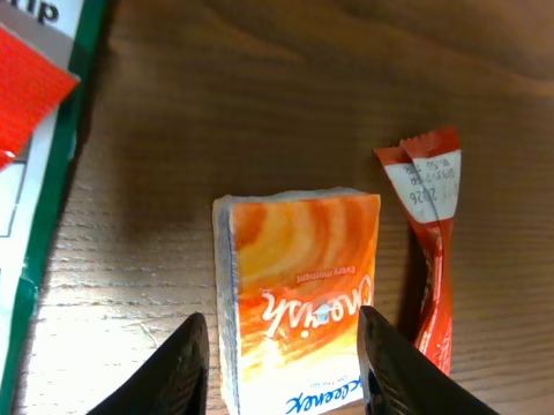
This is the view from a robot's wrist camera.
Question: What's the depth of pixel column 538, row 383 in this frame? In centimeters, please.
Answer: 20.2 cm

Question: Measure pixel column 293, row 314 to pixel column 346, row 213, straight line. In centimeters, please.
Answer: 3.4 cm

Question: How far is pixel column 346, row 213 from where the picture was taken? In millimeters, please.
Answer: 115 mm

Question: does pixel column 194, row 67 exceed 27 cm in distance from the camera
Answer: no

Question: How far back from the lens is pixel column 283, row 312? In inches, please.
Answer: 4.3 in

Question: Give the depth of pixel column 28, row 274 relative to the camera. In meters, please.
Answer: 0.104 m

